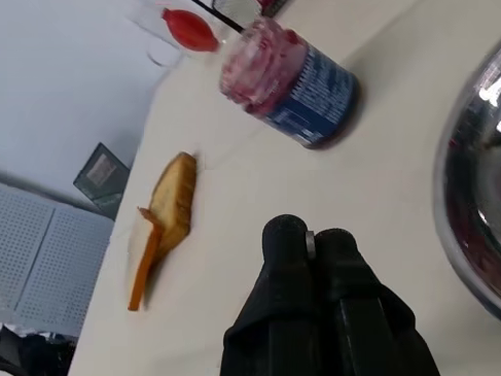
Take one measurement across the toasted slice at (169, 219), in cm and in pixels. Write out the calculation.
Physical size ~ 13.6 cm
Endpoints: (164, 257), (178, 154)
Apparent size = sqrt((178 - 164)**2 + (257 - 154)**2) = 104 px
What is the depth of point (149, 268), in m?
0.52
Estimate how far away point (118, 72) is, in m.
0.94
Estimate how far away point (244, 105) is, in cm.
25.9
